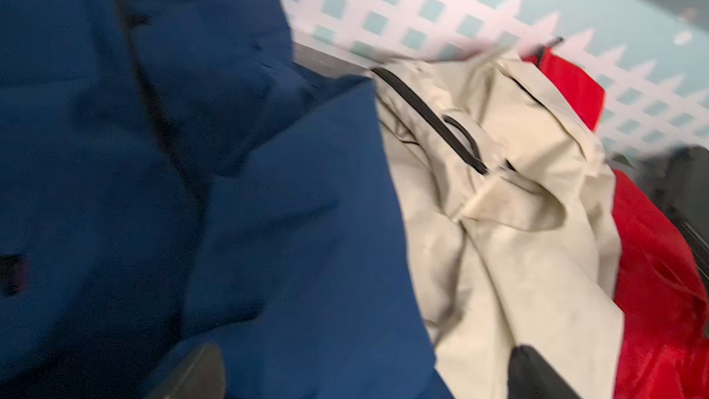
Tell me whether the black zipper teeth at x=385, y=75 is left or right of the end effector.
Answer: right
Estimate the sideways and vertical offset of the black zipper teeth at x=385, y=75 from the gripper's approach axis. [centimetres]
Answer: right by 2.6, then down by 3.8
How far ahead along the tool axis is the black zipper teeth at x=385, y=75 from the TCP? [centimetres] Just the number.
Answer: 34.8
